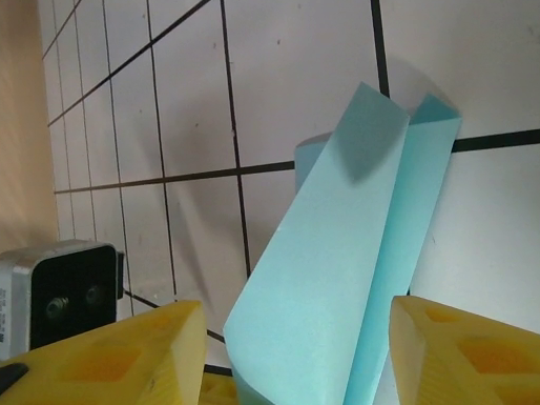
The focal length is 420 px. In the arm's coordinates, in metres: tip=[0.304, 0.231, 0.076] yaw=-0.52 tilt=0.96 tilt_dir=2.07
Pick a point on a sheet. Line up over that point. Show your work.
Sheet: at (350, 258)
Where the gripper would land: (449, 269)
Offset right in the image ≈ -0.016 m
Offset up in the image ≈ 0.005 m
Image right, in the arm's axes = (cos(yaw), sin(yaw)) = (cos(-0.52), sin(-0.52)) = (0.868, -0.497)
Image up, in the arm's axes = (-sin(yaw), cos(yaw)) = (0.497, 0.868)
Move = offset right × image right + offset up × image up = -0.016 × (0.868, -0.497) + 0.005 × (0.497, 0.868) = (-0.011, 0.012) m
Goal = tip + move = (0.304, 0.231) + (-0.011, 0.012) = (0.293, 0.243) m
Distance to move = √((-0.011)² + 0.012²) = 0.016 m
Lined up before moving (within 0.02 m)? 0.016 < 0.02, so yes
